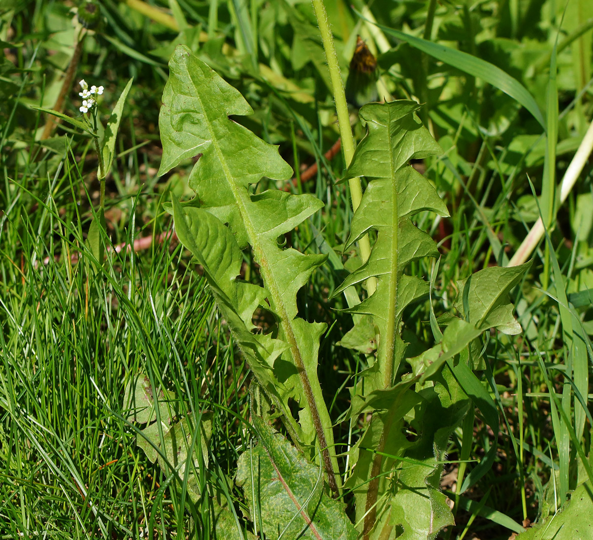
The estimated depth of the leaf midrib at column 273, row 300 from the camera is 13.2 inches.
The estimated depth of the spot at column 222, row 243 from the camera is 12.3 inches.
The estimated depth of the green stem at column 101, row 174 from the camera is 14.1 inches.
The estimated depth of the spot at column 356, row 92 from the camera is 18.1 inches.
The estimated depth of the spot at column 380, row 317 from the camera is 13.2 inches.
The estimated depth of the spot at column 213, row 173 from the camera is 13.3 inches.
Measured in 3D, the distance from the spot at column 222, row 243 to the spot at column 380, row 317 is 2.7 inches.
